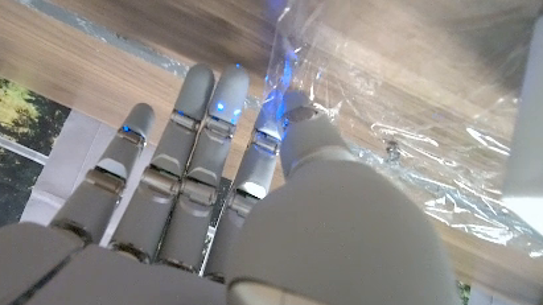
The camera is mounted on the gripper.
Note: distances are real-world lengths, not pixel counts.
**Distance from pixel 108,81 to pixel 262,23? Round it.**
~18 centimetres

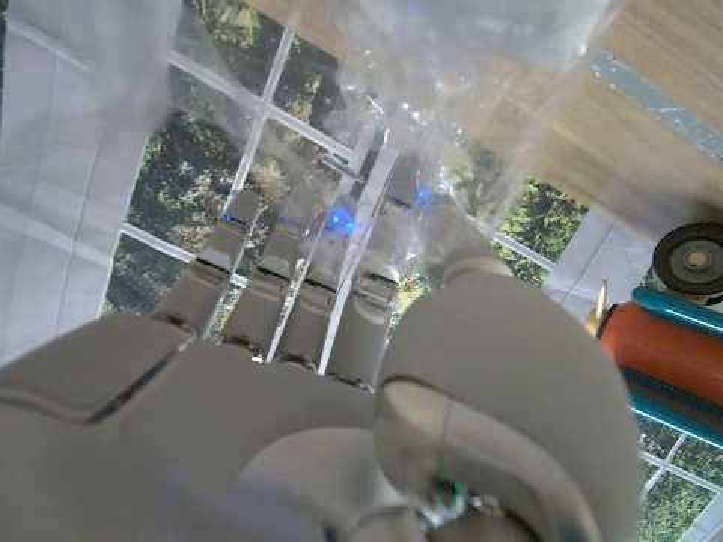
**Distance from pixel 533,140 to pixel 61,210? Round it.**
~55 centimetres

